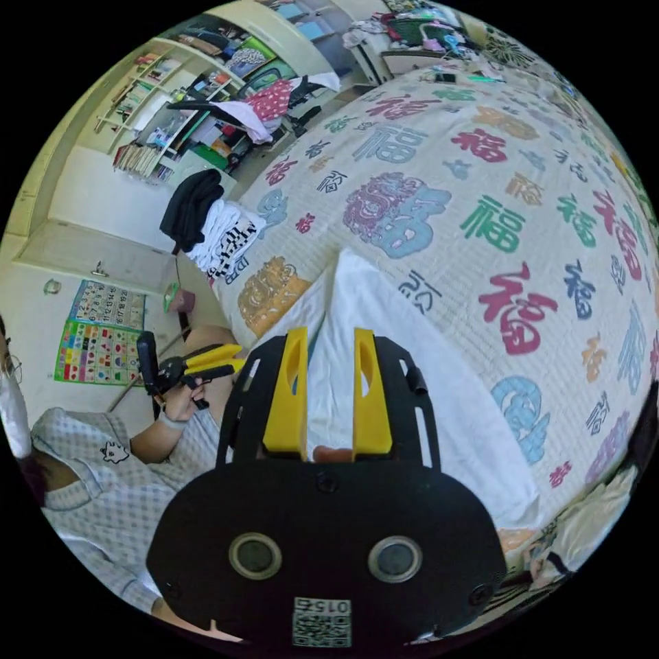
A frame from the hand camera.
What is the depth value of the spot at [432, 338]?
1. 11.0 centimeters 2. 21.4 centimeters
2

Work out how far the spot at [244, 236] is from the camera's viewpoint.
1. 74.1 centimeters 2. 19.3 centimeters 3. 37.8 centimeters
3

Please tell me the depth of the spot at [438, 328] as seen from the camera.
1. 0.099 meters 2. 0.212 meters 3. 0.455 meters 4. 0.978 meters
2

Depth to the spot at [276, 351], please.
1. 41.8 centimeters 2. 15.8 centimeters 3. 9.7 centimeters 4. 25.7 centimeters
3

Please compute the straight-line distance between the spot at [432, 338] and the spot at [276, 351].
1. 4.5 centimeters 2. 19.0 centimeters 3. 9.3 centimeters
2

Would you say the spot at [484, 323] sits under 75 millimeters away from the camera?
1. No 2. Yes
1

